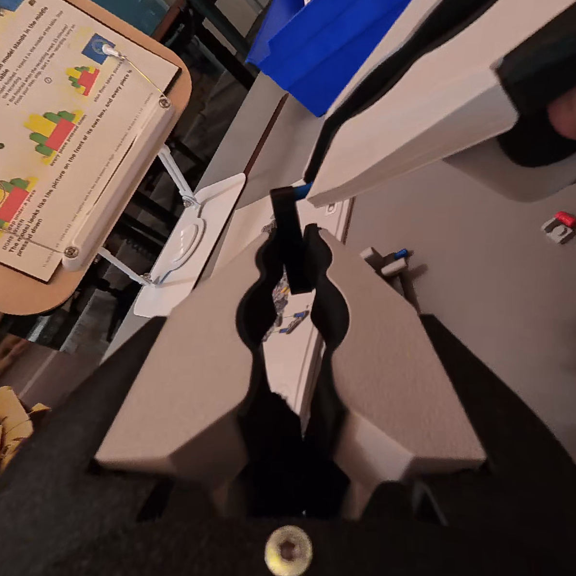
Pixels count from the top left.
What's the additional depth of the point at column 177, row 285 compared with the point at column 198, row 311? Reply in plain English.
From the viewpoint, the point at column 177, row 285 is farther than the point at column 198, row 311 by approximately 41.1 cm.
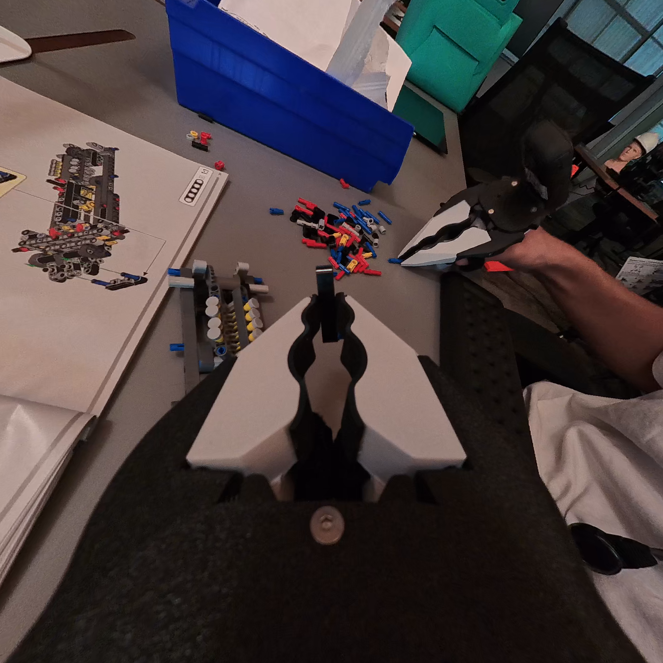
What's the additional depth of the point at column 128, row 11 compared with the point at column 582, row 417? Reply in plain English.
From the viewpoint, the point at column 128, row 11 is farther than the point at column 582, row 417 by approximately 7.5 cm.
